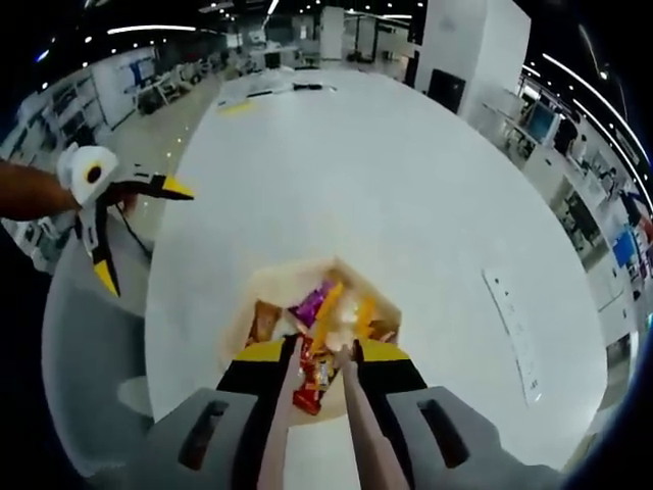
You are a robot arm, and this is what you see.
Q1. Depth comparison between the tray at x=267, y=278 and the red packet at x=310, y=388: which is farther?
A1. the tray

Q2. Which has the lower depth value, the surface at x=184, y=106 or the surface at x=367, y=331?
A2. the surface at x=367, y=331

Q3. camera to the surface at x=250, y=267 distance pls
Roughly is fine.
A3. ~309 mm

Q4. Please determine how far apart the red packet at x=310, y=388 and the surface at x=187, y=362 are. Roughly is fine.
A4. ~173 mm

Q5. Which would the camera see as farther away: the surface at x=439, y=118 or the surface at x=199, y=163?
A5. the surface at x=439, y=118

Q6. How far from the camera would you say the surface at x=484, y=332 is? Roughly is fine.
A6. ~252 mm

